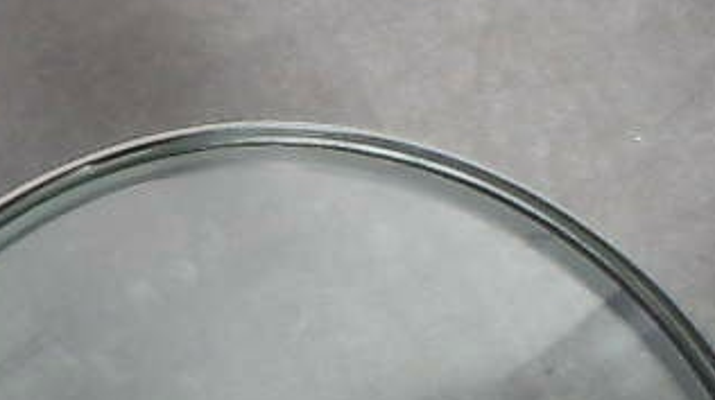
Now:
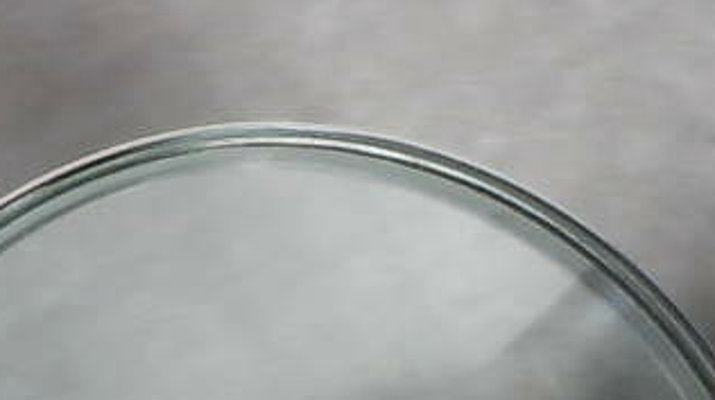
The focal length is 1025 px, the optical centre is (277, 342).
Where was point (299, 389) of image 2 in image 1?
[434, 380]
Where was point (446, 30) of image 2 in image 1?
[593, 27]
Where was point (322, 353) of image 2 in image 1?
[458, 345]
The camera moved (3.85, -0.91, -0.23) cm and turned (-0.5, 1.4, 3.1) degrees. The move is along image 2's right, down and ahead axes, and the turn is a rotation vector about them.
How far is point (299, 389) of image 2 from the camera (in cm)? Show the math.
In image 1: (434, 380)
Lens distortion: small
Without the rotation = (434, 380) rotated by (0.5, -1.4, -3.1) degrees = (410, 363)
Disparity in x = 410 - 299 = 111 px
Pixels from centre = 410 - 277 = 133 px
Depth = (focal length × move right - pixels from centre × move ahead) / disparity = (1025 × 3.85 - 133 × (-0.23)) / 111 = (3946.25 - (-30.59)) / 111 = 3976.84 / 111 = 35.8 cm
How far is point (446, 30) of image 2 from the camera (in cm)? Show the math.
In image 1: (593, 27)
Lens distortion: small
Without the rotation = (593, 27) rotated by (0.5, -1.4, -3.1) degrees = (549, 4)
Disparity in x = 549 - 446 = 103 px
Pixels from centre = 549 - 277 = 272 px
Depth = (focal length × move right - pixels from centre × move ahead) / disparity = (1025 × 3.85 - 272 × (-0.23)) / 103 = (3946.25 - (-62.56)) / 103 = 4008.81 / 103 = 38.9 cm
